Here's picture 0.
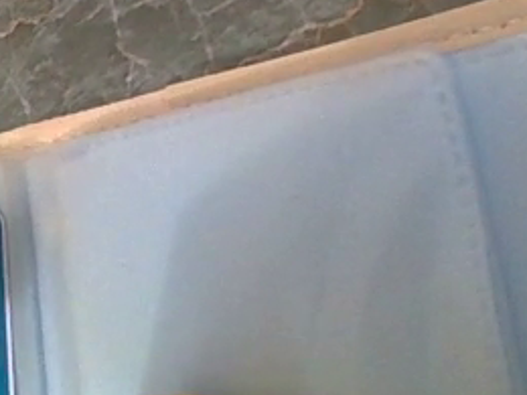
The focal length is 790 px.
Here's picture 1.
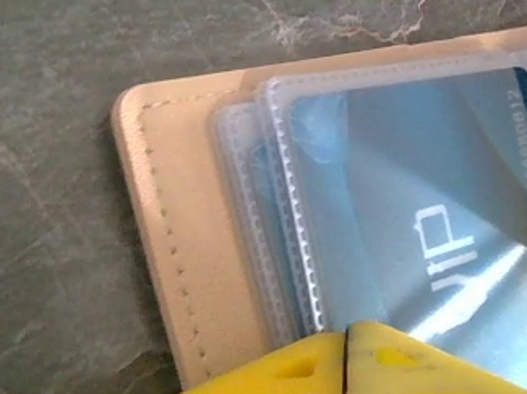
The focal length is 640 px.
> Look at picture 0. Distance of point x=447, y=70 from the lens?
Somewhere near 3.4 inches.
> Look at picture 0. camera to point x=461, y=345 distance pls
Approximately 3.3 inches.
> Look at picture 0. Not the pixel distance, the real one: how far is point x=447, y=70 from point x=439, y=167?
The distance is about 0.4 inches.
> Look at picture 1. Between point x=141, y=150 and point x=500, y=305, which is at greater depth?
point x=500, y=305
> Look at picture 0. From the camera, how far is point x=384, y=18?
Its depth is about 3.7 inches.
